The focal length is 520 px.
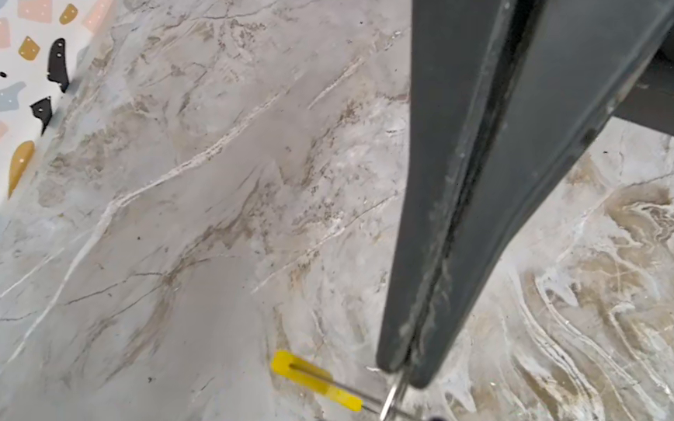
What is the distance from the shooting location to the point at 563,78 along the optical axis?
0.257ft

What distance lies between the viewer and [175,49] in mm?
557

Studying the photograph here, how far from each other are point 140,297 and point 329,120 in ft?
0.69

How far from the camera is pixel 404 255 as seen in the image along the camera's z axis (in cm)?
9.0

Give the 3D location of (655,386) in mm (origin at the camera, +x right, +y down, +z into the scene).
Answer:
(197, 100, 317)

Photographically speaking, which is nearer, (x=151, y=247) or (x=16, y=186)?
(x=151, y=247)

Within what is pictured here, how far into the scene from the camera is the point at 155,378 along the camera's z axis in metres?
0.43

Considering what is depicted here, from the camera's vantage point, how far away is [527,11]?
9.1cm

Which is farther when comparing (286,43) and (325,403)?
(286,43)

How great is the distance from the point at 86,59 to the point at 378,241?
41.8cm

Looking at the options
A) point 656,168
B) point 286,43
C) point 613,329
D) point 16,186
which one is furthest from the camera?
point 16,186

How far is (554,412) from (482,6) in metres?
0.31

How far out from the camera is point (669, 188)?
351 millimetres

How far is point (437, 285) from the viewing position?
0.09 meters

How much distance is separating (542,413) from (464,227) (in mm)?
294

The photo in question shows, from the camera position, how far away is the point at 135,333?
1.472ft

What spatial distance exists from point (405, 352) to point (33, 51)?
617mm

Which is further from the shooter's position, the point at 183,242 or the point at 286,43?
the point at 286,43

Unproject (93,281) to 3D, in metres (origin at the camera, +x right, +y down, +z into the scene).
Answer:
(-0.210, 0.056, 0.481)

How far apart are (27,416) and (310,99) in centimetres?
33.3

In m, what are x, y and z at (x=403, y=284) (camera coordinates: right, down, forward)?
(0.012, 0.012, 0.090)

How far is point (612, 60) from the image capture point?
7.6 cm

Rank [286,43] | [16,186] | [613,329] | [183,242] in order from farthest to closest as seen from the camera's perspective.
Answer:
[16,186] > [286,43] > [183,242] > [613,329]
